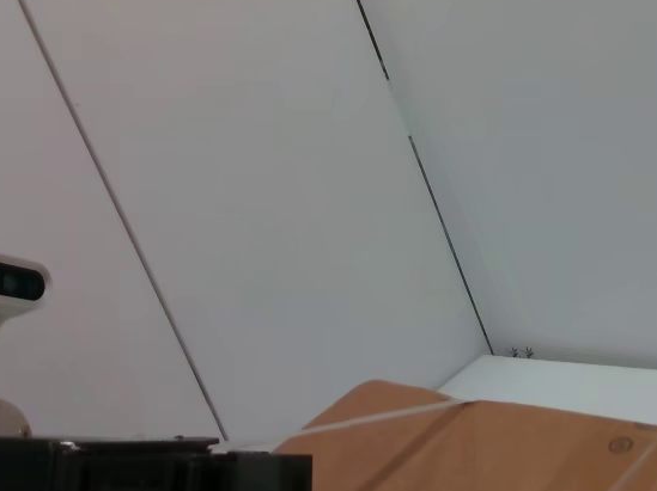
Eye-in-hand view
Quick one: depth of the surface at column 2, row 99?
About 74.1 cm from the camera.
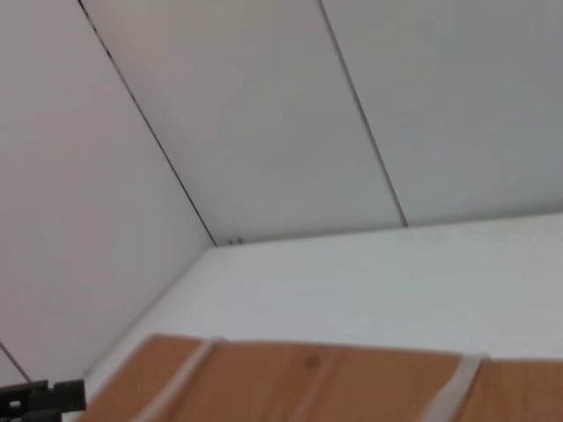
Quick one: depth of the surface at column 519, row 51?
About 55.2 cm from the camera.
